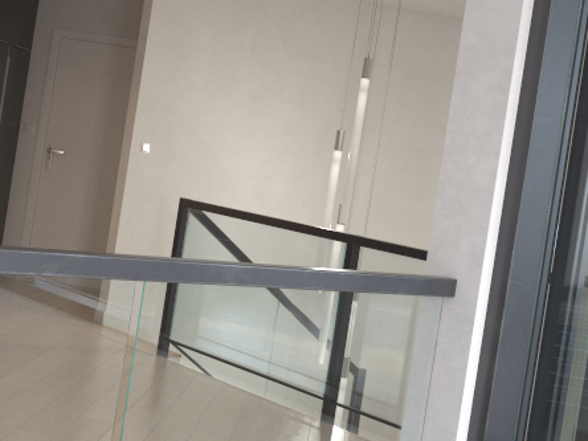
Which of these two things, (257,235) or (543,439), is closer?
(543,439)

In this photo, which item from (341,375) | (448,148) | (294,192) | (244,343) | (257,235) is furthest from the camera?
(294,192)

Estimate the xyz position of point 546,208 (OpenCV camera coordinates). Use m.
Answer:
(0.69, -0.03, 3.21)

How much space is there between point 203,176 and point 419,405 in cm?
558

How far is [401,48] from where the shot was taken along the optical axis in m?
9.63

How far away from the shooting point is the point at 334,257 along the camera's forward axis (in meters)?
6.35

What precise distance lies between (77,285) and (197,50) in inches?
242

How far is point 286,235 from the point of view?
665 centimetres

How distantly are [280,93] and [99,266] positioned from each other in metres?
6.66

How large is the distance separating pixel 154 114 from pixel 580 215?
5.48m

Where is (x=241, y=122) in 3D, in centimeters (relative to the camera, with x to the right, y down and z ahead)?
(-39, -74, 880)

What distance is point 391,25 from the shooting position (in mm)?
9623

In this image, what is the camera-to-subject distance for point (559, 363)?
3154mm

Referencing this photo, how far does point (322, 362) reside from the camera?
2.95 metres

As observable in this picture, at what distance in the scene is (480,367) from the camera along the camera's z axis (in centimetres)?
319

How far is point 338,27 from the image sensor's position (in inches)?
367

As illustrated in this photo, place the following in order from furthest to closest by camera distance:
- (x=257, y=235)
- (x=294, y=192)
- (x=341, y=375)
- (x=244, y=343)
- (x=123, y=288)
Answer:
(x=294, y=192) → (x=257, y=235) → (x=341, y=375) → (x=244, y=343) → (x=123, y=288)

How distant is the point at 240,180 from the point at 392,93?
1627 mm

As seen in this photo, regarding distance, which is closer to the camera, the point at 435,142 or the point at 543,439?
the point at 543,439

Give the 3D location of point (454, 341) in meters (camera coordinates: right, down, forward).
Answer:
(0.44, 0.33, 3.21)

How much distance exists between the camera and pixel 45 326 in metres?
2.41

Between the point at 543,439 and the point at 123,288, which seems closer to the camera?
the point at 123,288
